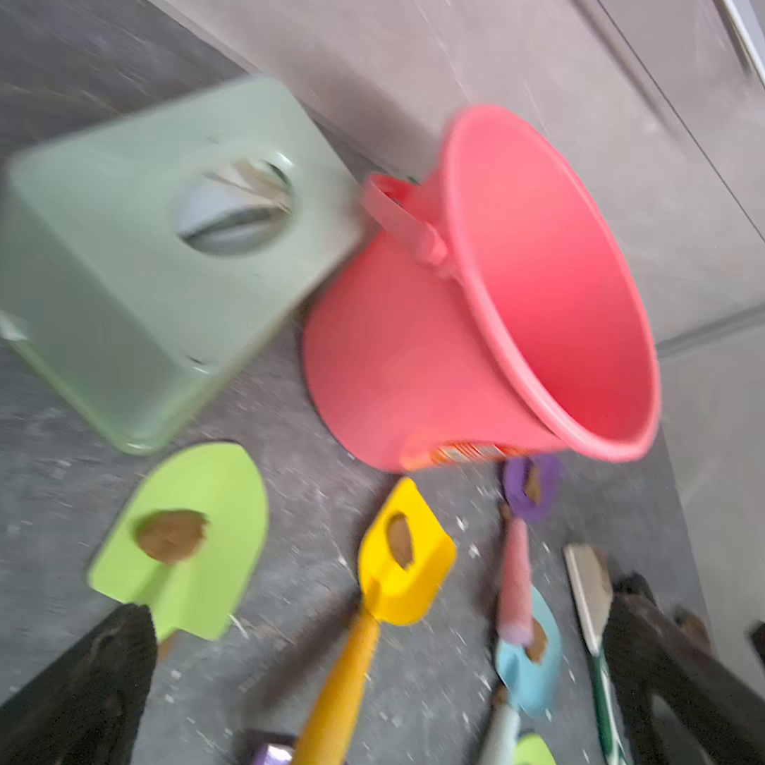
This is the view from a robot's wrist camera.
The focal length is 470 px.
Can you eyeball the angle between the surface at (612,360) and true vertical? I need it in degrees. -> 13°
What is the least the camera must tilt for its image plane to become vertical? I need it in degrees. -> 45°
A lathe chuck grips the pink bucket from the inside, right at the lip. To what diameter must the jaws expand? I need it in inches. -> 8in
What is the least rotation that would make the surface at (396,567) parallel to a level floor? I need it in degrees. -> 9°
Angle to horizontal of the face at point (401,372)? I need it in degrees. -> 85°
